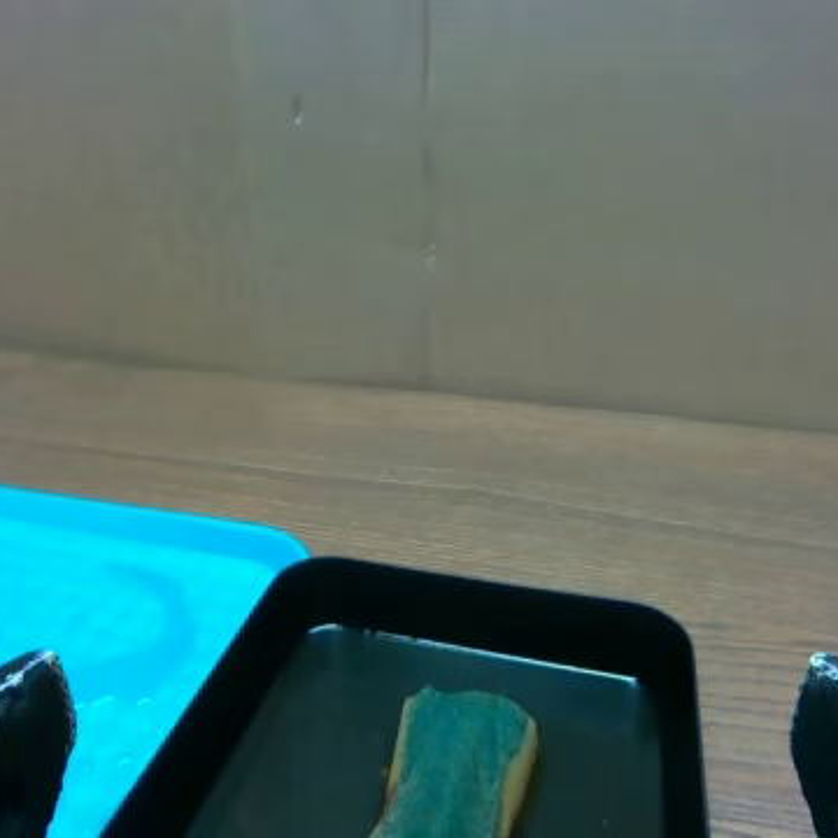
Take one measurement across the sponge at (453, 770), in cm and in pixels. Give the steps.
Physical size ~ 4.9 cm
Edges: (393, 755), (524, 788)
Size in pixels = sqrt((524 - 393)**2 + (788 - 755)**2) = 135 px
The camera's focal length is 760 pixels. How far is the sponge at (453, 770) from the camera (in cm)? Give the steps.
Depth = focal length * physical size / size in pixels = 760 * 4.9 / 135 = 27.6 cm
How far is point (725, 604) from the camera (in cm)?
40.1
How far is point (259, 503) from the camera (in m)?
0.49
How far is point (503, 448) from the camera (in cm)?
56.2
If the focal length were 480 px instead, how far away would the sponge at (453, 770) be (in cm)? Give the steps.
Depth = focal length * physical size / size in pixels = 480 * 4.9 / 135 = 17.4 cm
